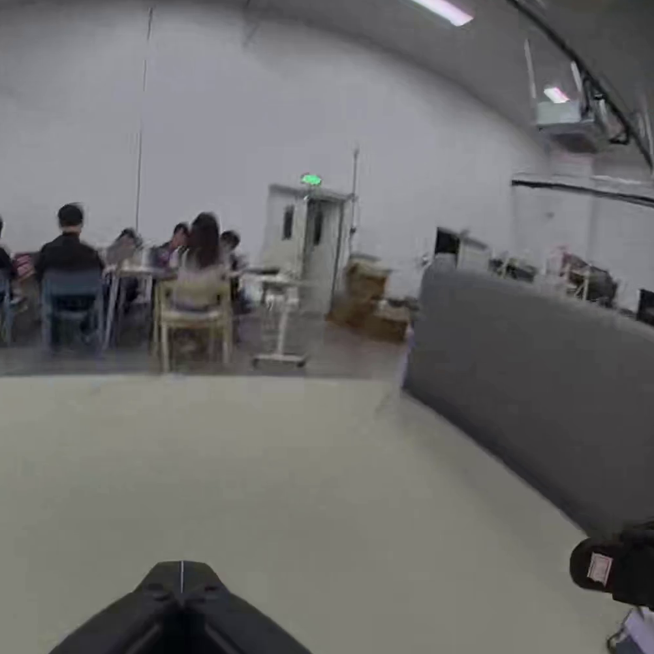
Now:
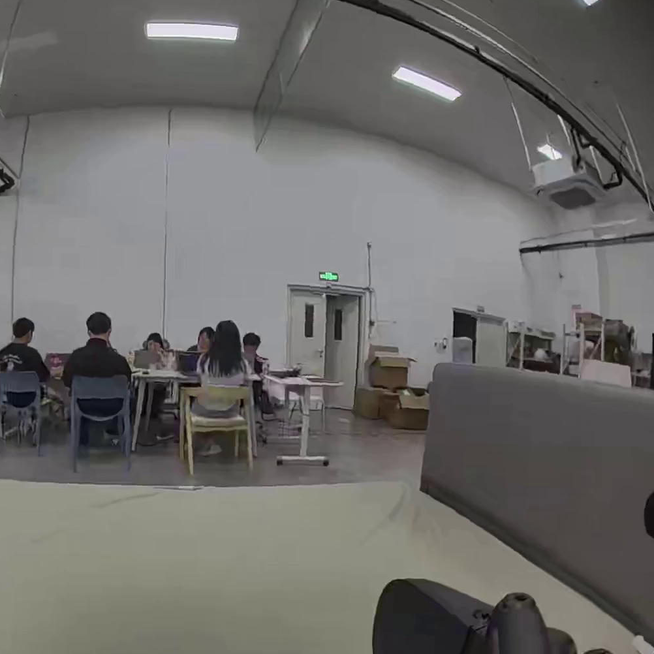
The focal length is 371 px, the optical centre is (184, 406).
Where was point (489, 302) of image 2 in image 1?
[475, 226]
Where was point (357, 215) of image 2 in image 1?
[345, 122]
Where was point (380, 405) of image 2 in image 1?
[357, 313]
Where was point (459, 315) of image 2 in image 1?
[442, 234]
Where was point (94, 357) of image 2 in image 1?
[66, 251]
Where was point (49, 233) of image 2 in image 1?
[17, 131]
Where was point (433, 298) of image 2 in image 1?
[417, 214]
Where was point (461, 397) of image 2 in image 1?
[449, 302]
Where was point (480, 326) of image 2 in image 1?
[463, 248]
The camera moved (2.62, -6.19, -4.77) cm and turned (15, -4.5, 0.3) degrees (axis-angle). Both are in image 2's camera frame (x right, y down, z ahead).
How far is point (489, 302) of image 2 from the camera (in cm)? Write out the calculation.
Same point in image 1: (475, 226)
Lens distortion: too large to triangulate
Estimated depth ≈ 608.3 cm
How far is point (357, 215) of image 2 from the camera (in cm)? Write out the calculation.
Same point in image 1: (345, 122)
Lens distortion: too large to triangulate
Estimated depth ≈ 568.9 cm
